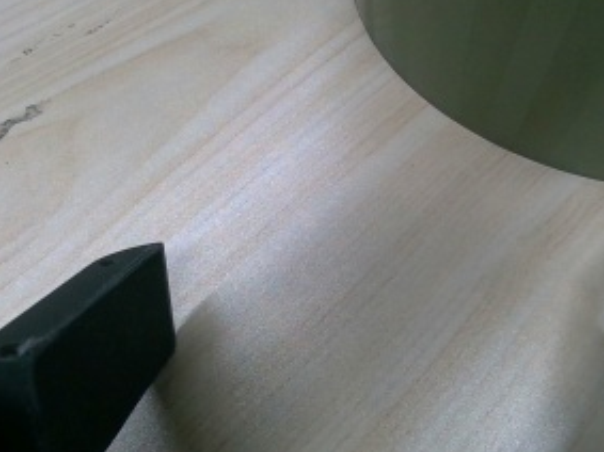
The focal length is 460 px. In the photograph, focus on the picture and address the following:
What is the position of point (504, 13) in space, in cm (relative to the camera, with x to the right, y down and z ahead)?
(3.9, -4.1, 8.6)

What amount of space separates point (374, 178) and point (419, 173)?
0.037 feet

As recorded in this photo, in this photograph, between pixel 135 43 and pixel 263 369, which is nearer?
pixel 263 369

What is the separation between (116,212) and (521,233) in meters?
0.097

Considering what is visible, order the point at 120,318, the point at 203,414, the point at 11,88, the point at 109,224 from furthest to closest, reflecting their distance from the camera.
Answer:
the point at 11,88
the point at 109,224
the point at 203,414
the point at 120,318

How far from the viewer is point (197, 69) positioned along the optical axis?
13.7cm

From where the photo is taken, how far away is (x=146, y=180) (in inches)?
4.75

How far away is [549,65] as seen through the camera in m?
0.088

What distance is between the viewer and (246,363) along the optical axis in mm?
97

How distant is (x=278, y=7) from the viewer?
0.147 meters

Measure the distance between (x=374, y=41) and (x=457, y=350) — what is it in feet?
0.298

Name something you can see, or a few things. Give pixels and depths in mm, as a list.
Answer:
- bin wall (587, 69): 83 mm

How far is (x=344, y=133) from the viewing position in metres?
0.122

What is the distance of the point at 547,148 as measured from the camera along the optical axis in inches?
4.18

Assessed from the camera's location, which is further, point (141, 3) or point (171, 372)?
point (141, 3)

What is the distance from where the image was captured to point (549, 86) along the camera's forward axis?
9.1 cm

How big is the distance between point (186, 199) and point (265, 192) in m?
0.019

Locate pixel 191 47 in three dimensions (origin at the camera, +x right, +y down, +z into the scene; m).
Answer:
(-0.032, -0.053, 0.141)
